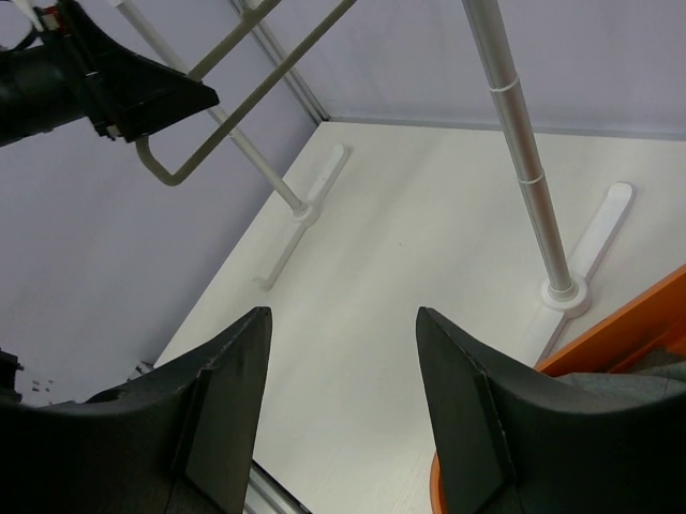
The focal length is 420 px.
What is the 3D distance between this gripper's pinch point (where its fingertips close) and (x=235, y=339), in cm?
4.9

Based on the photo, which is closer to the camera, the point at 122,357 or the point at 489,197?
the point at 489,197

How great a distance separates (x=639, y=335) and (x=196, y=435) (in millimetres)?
463

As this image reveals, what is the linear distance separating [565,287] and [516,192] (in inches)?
8.58

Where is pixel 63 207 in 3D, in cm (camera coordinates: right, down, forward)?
(-49.6, -9.5, 72.6)

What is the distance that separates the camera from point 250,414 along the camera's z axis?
4.61 inches

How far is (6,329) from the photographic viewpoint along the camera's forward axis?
716 millimetres

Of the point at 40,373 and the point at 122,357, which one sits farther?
the point at 122,357

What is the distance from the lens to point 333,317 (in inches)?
28.82

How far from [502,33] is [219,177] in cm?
75.6

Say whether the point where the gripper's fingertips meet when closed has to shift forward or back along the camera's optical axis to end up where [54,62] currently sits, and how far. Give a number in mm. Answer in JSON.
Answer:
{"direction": "forward", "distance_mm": 155}

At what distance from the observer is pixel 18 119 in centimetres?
31.6

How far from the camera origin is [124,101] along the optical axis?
12.78 inches

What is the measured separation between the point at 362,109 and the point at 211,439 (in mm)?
969

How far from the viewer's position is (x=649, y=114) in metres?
0.614

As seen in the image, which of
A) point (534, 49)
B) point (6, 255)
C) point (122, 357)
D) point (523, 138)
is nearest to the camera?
point (523, 138)

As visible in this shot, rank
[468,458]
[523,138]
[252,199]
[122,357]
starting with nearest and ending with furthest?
[468,458] < [523,138] < [122,357] < [252,199]

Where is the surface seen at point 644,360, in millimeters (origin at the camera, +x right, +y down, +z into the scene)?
(316, 105, 442)

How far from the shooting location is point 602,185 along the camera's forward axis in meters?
0.619

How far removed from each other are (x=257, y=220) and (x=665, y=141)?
0.776m

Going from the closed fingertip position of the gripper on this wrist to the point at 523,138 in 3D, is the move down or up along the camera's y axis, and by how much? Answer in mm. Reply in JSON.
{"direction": "up", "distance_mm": 119}

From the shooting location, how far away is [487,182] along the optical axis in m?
0.723

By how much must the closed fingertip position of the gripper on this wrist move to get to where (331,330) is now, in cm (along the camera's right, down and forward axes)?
(-2.5, 9.8, 57.2)

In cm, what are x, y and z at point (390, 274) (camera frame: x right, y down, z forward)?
(7.4, 2.2, 72.1)

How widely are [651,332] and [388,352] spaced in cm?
34.1

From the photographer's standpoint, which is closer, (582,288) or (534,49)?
(582,288)

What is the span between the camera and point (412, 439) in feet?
1.851
